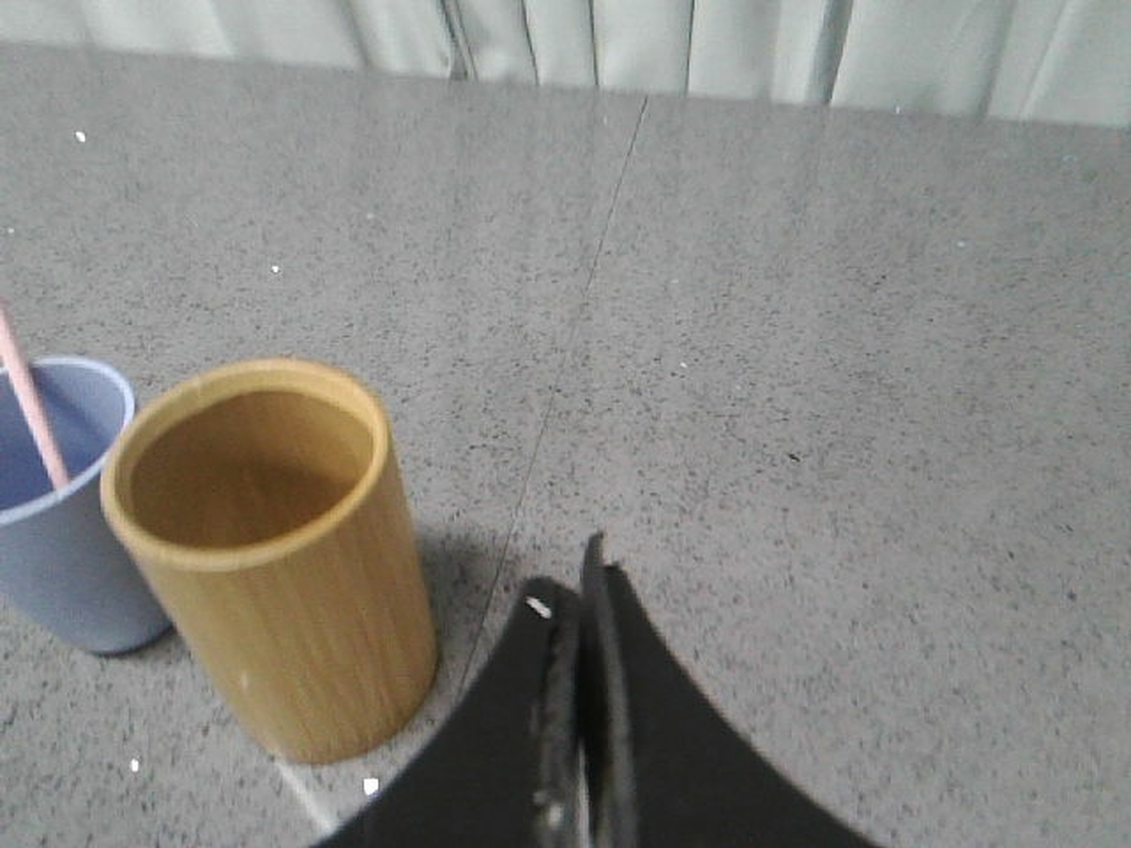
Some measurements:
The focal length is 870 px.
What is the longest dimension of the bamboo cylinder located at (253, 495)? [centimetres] Approximately 14.4 cm.
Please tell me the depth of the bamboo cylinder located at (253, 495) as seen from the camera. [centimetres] Close to 31.1 cm.
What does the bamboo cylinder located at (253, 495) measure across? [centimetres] Just about 7.7 cm.
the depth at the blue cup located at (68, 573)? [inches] Maybe 11.8 in.
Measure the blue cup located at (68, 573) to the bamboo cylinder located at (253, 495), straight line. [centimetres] Estimated: 6.5 cm.
